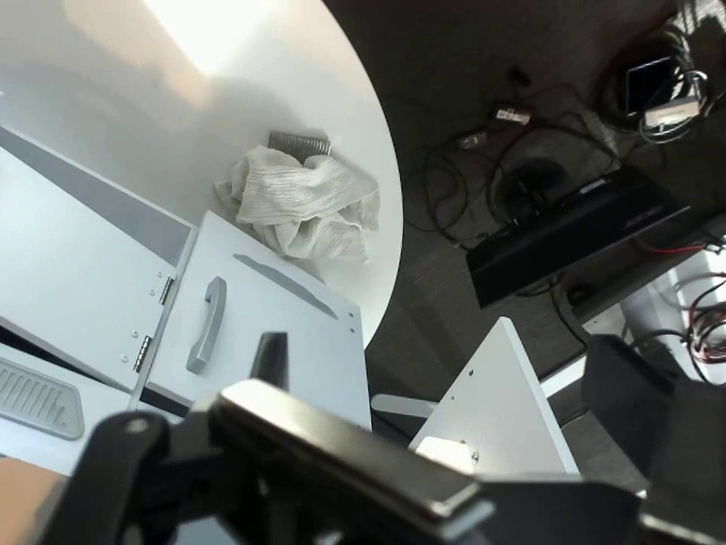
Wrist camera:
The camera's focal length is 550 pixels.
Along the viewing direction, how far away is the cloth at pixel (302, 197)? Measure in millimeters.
around 688 millimeters
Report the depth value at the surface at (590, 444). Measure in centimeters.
around 219.5 centimeters
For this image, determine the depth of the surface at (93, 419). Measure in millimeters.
around 417 millimeters
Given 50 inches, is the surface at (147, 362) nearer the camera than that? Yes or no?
yes
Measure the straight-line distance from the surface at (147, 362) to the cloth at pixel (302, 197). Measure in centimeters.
around 29.0 centimeters
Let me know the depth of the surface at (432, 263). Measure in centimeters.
around 169.6 centimeters
